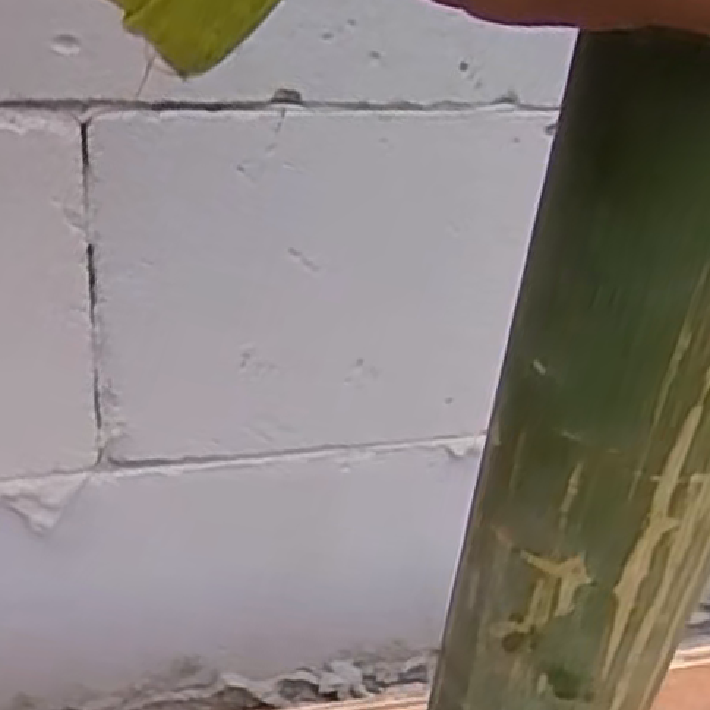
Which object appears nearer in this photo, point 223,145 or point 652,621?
point 652,621

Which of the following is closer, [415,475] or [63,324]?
[63,324]

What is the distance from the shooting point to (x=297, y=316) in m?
0.557

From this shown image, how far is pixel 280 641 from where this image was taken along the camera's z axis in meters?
0.690

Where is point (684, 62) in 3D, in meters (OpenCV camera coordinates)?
(0.062, -0.055, 0.200)

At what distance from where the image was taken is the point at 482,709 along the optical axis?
0.319 metres

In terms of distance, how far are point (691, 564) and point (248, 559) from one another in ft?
1.310

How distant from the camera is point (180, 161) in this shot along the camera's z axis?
49.4 centimetres

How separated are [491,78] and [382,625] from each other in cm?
37.8

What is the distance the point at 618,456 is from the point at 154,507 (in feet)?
1.277

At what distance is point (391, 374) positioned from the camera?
23.46 inches

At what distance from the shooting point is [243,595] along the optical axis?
653mm

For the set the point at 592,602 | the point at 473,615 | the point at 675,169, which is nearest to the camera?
the point at 675,169

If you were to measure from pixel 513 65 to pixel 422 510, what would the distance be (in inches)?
10.98

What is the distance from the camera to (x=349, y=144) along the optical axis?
1.703 ft

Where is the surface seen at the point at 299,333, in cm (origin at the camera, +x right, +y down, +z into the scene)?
(-3.0, -1.1, 56.2)

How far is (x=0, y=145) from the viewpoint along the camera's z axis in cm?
46.8

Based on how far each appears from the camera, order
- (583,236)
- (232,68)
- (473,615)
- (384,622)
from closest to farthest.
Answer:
(583,236) → (473,615) → (232,68) → (384,622)

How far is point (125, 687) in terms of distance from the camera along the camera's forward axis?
26.39 inches

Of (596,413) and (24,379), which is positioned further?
(24,379)

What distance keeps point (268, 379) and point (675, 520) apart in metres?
0.337

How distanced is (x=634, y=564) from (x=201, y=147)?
30.6cm

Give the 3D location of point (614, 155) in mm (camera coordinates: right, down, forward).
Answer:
(55, -42, 224)
